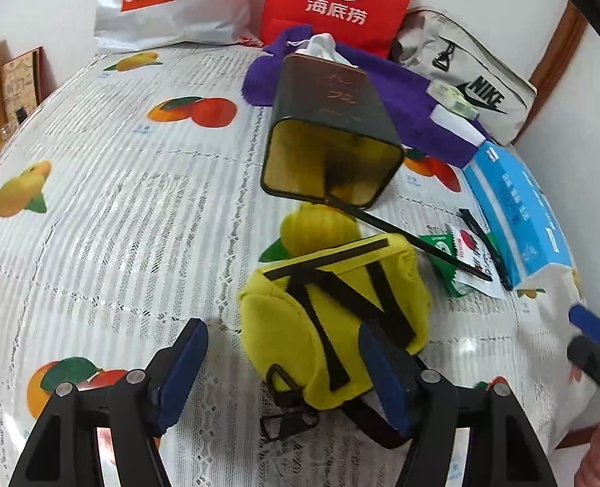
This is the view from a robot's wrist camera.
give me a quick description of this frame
A wrist-camera view of two dark gripper fingers near a yellow fabric item with black straps on a fruit-print tablecloth, with a dark open tin, a purple cloth and several bags behind.

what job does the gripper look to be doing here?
probably picking up or handling the yellow strapped item

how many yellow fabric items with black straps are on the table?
just one

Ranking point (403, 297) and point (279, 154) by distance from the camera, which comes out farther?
Point (279, 154)

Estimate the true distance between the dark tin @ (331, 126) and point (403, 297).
About 9.6cm

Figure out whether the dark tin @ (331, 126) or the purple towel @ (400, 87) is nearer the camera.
The dark tin

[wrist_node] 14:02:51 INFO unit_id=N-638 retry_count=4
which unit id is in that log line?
N-638

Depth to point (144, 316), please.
About 11.4cm

